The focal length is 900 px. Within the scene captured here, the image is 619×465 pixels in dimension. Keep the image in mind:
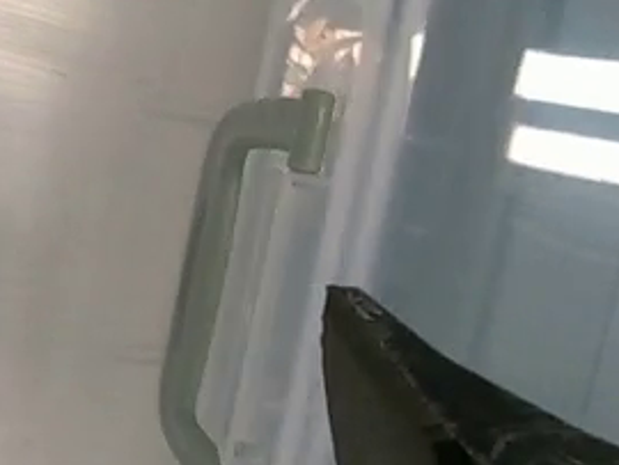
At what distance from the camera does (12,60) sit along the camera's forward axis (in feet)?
1.17

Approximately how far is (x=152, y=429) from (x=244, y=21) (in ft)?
0.65

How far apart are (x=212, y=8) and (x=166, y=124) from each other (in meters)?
0.06

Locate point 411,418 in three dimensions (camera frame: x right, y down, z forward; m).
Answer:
(0.010, 0.019, 0.096)

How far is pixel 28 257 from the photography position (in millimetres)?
380

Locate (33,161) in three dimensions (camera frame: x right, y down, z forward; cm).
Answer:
(-11.6, -3.1, 37.2)

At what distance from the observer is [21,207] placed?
14.67 inches

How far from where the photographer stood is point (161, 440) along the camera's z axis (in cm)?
44.0

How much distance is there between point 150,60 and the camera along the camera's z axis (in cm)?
39.4

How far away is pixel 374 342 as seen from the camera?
12.0cm

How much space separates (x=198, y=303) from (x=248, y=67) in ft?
0.37

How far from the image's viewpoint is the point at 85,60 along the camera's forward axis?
376 mm

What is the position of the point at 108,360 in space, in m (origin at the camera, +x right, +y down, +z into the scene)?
(-0.092, 0.058, 0.413)

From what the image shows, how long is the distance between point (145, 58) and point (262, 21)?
0.209 ft

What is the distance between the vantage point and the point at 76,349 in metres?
0.40

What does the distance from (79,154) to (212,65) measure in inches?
2.98

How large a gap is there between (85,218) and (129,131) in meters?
0.04

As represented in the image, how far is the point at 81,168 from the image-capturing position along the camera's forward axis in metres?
0.39
